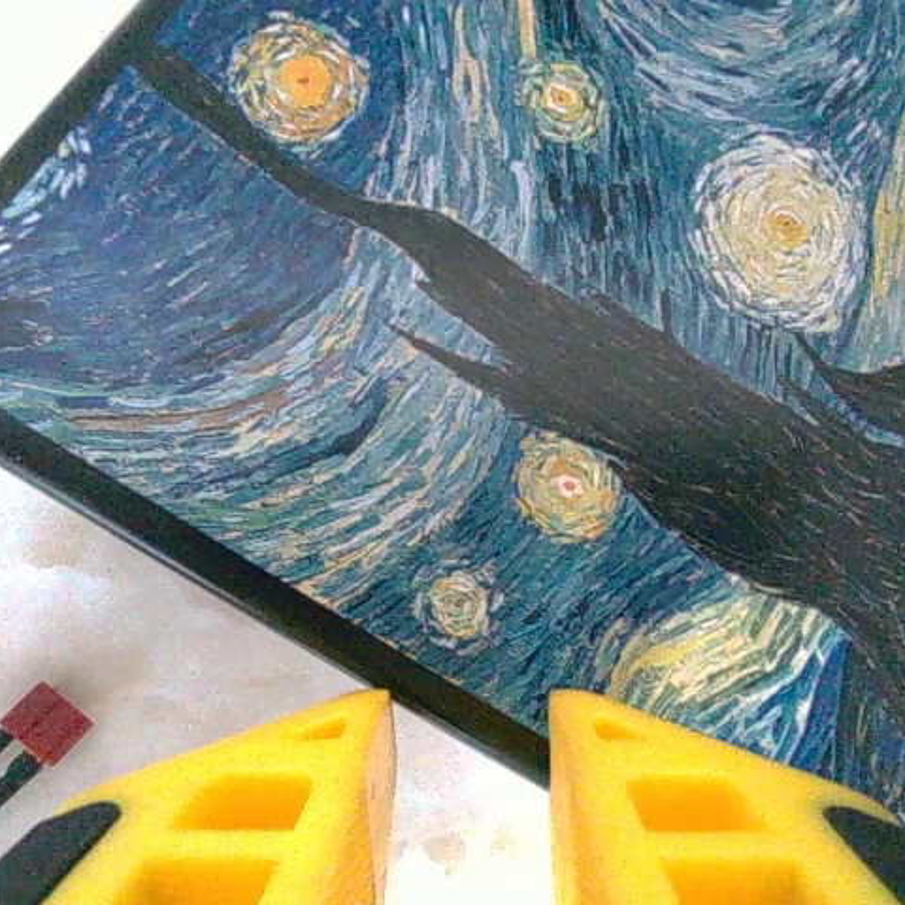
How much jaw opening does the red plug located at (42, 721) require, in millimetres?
Approximately 14 millimetres.
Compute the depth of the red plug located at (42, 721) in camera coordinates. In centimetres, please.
Estimated at 14.7 centimetres.
